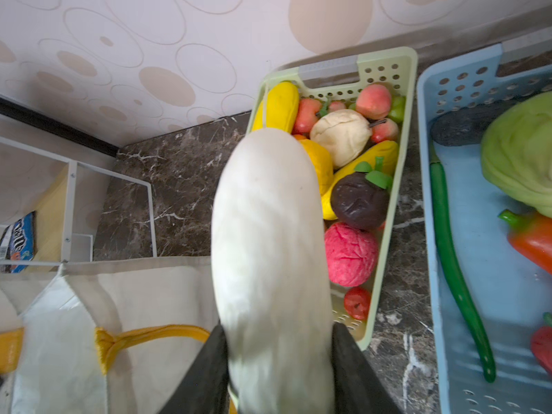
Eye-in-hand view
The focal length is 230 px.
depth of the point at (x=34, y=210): 522 mm
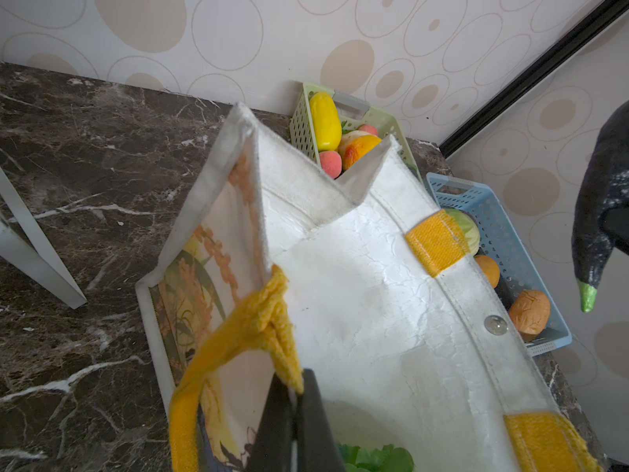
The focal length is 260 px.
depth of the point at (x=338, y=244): 214 mm
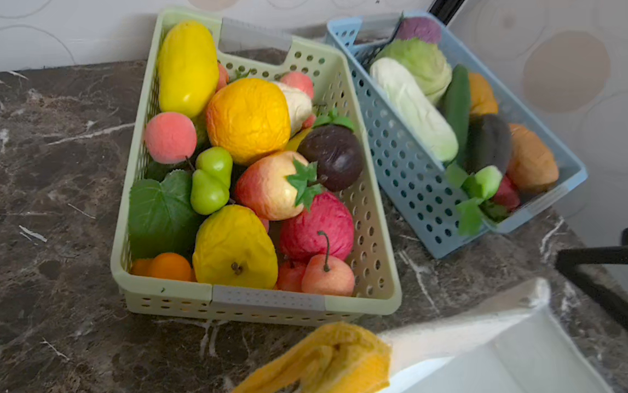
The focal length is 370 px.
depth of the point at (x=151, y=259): 255 mm
